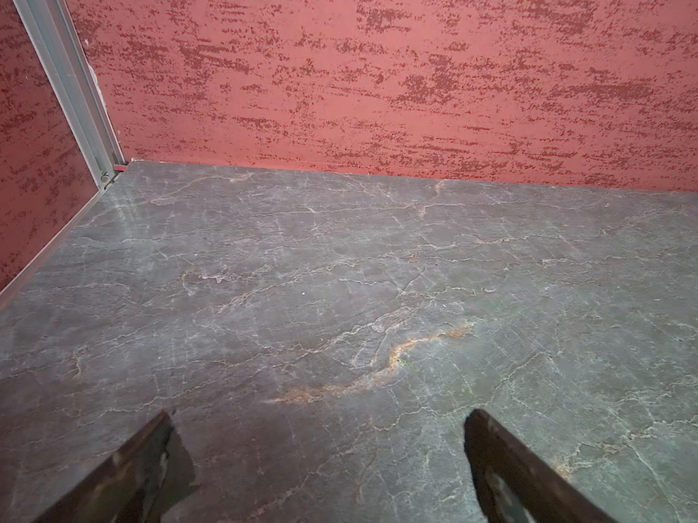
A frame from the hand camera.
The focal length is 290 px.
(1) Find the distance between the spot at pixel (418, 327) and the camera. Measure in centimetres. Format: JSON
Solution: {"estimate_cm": 25.3}
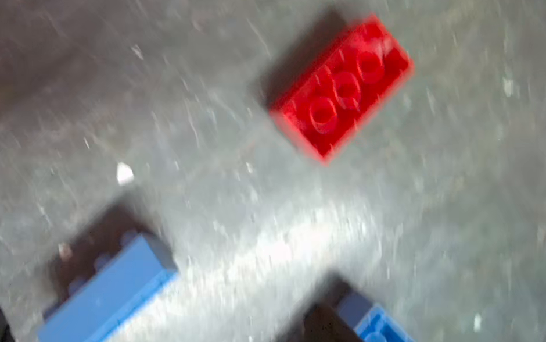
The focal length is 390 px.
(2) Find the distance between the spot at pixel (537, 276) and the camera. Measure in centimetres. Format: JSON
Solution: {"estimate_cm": 28.8}
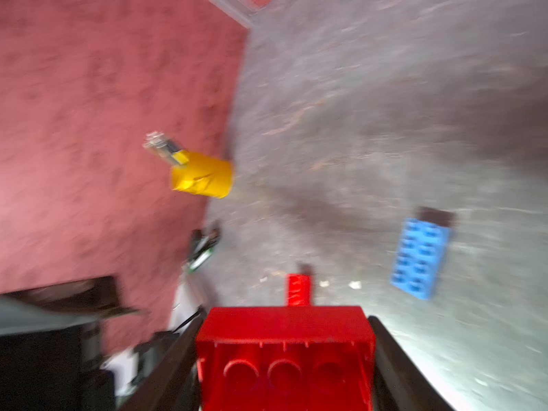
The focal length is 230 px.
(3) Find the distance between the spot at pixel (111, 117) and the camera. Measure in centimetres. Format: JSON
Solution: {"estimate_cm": 57.2}
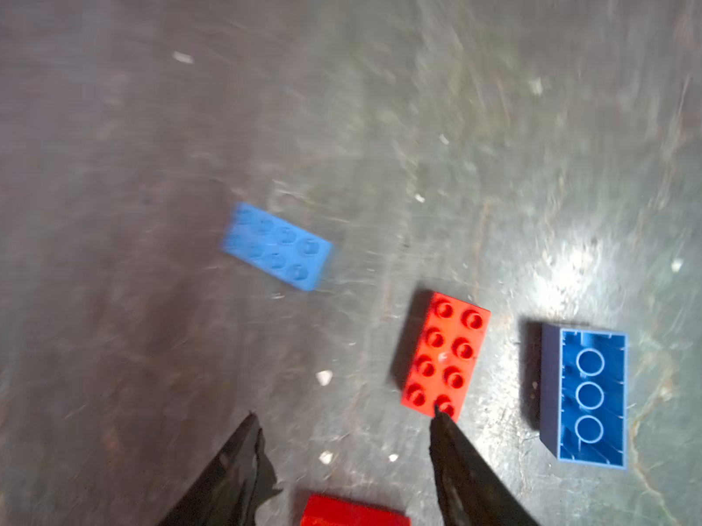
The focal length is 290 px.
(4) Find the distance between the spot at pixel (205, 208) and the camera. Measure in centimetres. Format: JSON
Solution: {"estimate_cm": 21.3}
